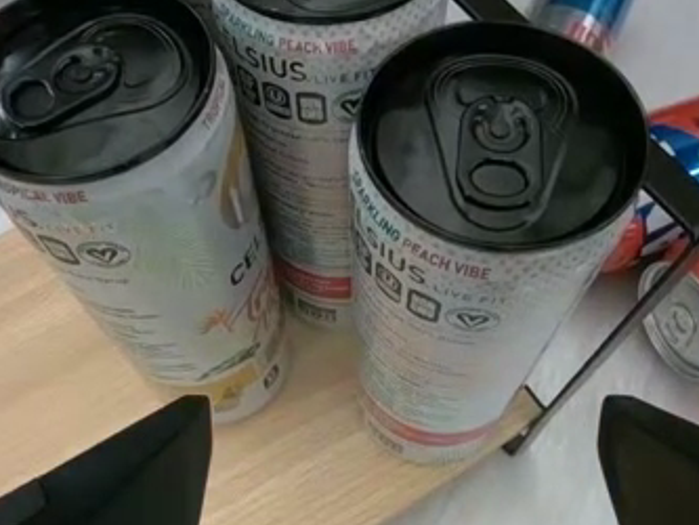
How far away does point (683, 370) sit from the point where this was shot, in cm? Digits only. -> 30.3
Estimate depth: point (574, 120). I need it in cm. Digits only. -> 13.0
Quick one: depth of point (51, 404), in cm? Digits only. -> 25.9
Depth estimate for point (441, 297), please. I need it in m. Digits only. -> 0.132
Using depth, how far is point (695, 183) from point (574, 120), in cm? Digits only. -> 3.5
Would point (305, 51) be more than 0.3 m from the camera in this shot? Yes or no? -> no
